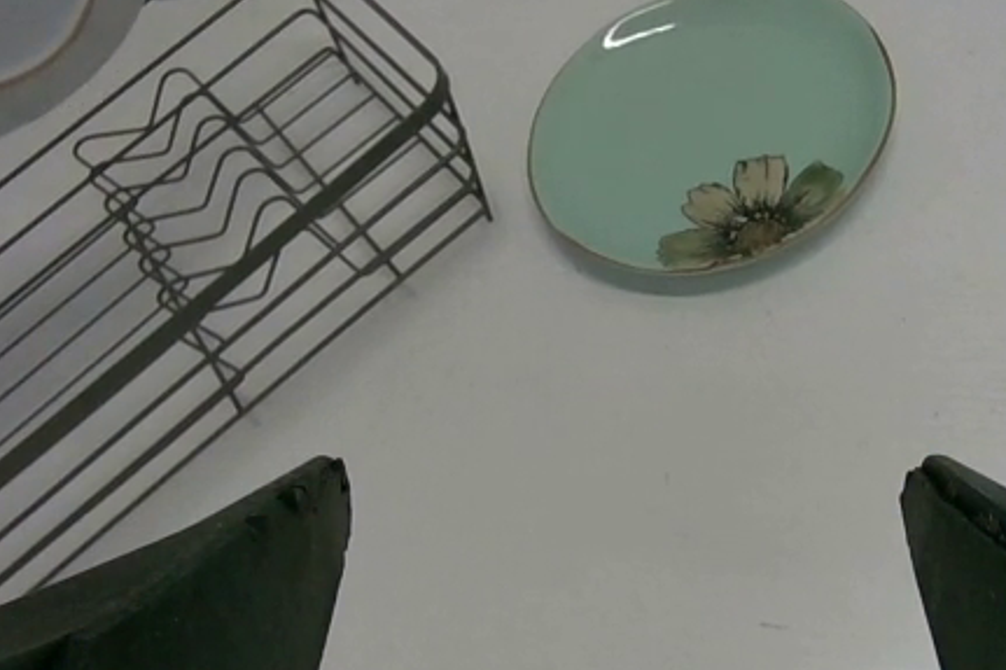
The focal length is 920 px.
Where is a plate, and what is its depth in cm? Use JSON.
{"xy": [710, 129], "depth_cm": 49.4}
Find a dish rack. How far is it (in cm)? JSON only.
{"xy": [141, 278], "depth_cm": 56.5}
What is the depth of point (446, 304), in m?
0.493
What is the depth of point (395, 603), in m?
0.417
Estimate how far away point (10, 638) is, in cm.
7.7
